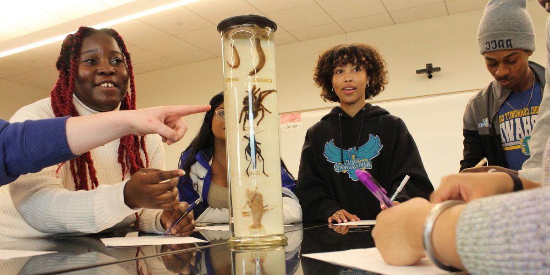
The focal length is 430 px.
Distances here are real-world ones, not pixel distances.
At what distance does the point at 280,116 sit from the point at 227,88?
4.56 meters

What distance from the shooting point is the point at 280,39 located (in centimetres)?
499

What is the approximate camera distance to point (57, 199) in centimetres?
102

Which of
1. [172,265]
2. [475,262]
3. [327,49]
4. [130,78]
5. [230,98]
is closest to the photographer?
[475,262]

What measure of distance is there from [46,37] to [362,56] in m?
3.62

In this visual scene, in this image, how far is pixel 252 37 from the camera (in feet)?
2.11

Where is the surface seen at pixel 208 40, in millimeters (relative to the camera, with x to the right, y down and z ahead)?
(-761, -1119, 4895)

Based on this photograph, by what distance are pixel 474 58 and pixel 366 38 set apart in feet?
3.74

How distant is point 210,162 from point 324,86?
0.71 m

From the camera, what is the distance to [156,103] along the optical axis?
19.9 feet

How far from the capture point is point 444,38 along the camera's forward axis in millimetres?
4445

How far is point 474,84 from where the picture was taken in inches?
170

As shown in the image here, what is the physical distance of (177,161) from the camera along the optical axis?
19.1 feet

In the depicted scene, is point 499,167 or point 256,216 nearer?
point 256,216

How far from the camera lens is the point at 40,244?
865mm

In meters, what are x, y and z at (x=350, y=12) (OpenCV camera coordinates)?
(0.76, -1.25, 4.27)

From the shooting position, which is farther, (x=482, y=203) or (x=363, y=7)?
(x=363, y=7)

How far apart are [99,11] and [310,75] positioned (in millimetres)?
2376

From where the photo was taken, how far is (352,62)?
6.29 ft

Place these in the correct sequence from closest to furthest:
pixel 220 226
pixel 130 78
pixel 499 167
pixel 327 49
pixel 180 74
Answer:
1. pixel 499 167
2. pixel 220 226
3. pixel 130 78
4. pixel 327 49
5. pixel 180 74

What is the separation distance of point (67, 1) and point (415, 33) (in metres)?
3.47

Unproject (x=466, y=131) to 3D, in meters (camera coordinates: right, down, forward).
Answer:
(0.96, -0.03, 2.14)

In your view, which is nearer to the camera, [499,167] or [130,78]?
[499,167]
